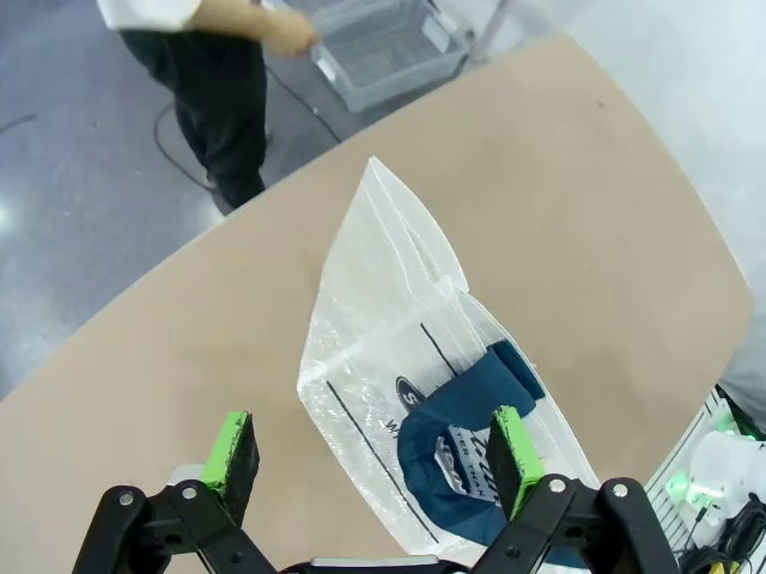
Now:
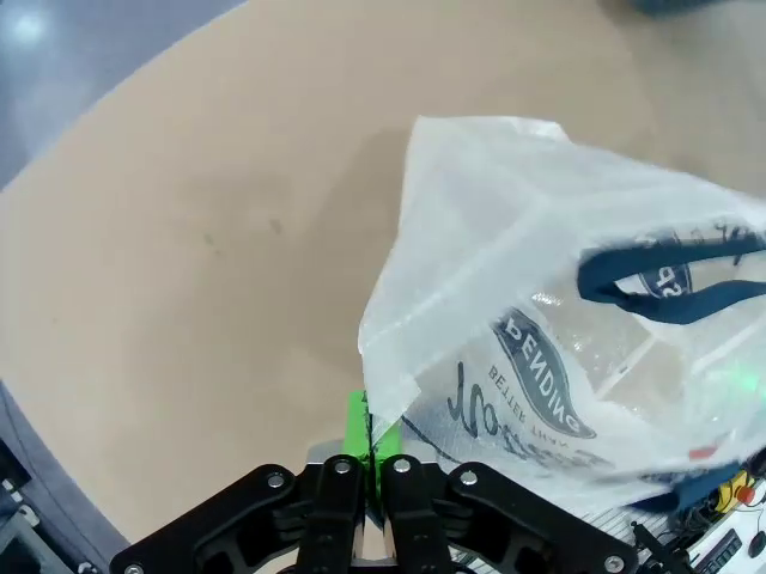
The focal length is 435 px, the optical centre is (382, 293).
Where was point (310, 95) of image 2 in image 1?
[186, 373]
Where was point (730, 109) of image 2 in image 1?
[585, 269]
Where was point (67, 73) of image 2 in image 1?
[26, 284]
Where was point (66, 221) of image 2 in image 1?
[27, 467]
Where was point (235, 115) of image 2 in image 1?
[134, 392]
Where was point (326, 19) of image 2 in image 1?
[188, 305]
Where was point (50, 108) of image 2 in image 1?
[14, 317]
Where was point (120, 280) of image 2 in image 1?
[74, 515]
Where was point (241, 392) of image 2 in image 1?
out of view
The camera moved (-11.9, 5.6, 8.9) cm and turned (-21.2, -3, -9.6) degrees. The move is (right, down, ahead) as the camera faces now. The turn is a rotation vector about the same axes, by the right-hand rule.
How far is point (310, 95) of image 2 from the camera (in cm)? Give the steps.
In image 1: (186, 373)
Lens distortion: too large to triangulate
Depth: about 32.6 cm
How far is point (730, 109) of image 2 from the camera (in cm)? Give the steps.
In image 1: (585, 269)
Lens distortion: too large to triangulate
Depth: about 36.0 cm
